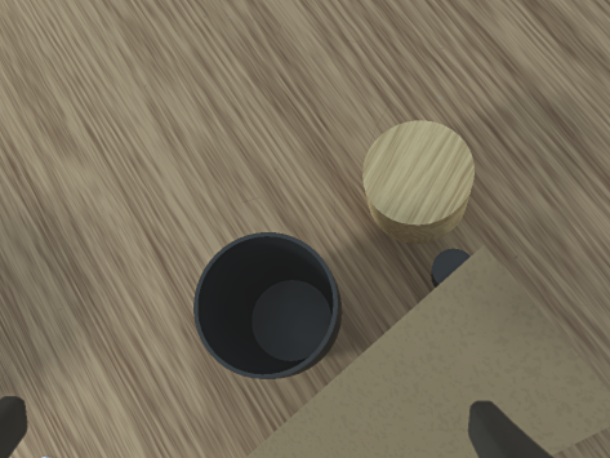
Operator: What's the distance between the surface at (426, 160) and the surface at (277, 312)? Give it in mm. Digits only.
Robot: 101
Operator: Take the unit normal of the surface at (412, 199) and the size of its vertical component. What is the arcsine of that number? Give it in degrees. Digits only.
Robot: 90
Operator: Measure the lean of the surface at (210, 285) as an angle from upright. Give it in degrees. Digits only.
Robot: 2
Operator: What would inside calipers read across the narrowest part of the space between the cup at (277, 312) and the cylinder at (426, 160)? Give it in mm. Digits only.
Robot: 36
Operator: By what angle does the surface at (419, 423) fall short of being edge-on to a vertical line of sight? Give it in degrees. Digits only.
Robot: 47
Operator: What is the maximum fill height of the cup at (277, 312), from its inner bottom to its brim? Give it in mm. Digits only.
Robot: 59
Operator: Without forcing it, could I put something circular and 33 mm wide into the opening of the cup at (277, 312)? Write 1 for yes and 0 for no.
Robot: 1
